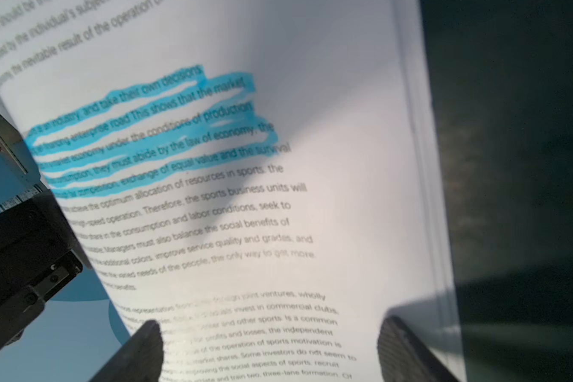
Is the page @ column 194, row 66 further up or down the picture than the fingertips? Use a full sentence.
The page @ column 194, row 66 is further up in the picture.
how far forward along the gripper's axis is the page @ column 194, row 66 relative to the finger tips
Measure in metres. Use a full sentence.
Looking down the gripper's axis, the fingertips are behind the page @ column 194, row 66 by 0.019m.
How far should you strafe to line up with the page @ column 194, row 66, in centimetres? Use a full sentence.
To line the gripper up with the page @ column 194, row 66, it needs to move 2.0cm left.
